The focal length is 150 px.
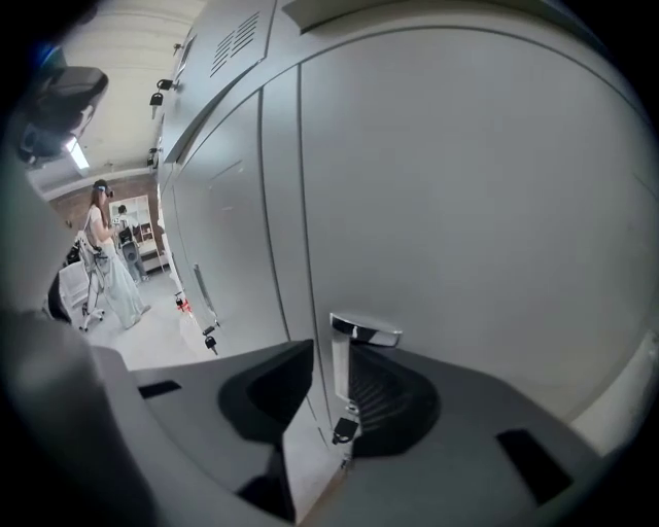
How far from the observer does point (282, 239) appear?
98 millimetres

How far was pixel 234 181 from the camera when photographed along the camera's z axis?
0.345 ft

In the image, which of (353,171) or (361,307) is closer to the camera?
(353,171)

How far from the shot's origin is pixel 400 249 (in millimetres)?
62

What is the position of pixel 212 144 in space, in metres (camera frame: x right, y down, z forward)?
(-0.112, -0.113, 0.104)

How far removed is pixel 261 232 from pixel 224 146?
0.088m

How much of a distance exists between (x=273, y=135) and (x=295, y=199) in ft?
0.149

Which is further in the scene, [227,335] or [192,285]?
[192,285]

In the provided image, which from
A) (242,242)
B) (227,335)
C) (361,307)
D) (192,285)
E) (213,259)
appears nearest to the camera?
(361,307)

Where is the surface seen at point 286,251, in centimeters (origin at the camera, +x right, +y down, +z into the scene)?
(-2.9, -0.8, 9.9)

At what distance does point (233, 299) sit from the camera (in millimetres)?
167

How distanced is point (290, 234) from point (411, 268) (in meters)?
0.070

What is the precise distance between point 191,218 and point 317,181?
22.2 centimetres

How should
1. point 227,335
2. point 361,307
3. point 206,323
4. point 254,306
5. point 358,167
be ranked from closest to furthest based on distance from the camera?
point 358,167 < point 361,307 < point 254,306 < point 227,335 < point 206,323

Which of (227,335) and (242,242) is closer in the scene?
(242,242)

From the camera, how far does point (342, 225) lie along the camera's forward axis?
7.4 centimetres

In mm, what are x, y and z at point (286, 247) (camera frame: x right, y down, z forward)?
(-28, -11, 98)

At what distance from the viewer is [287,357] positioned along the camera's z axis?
7.7 centimetres

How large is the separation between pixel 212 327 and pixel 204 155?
293 mm

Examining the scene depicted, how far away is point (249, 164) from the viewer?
0.301 ft

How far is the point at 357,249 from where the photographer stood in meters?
0.074

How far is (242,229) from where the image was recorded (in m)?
0.115

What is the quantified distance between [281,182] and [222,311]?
0.715ft
